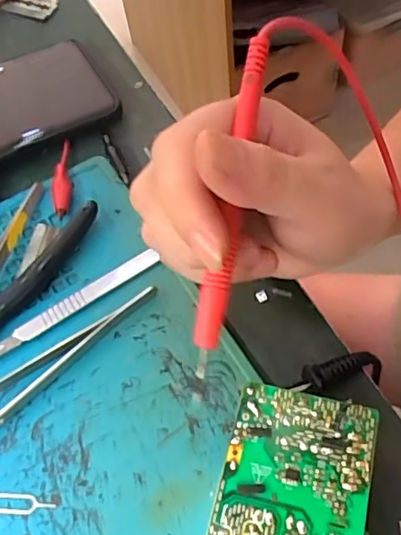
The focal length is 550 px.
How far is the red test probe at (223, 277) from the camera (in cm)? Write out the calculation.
Opposite edges: (263, 34), (199, 375)
Physical span ≈ 11.9 cm
Span in the image = √((263 - 199)² + (375 - 34)²) = 347 px
Depth = focal length · physical span / span in the image = 550 · 11.9 / 347 = 18.9 cm
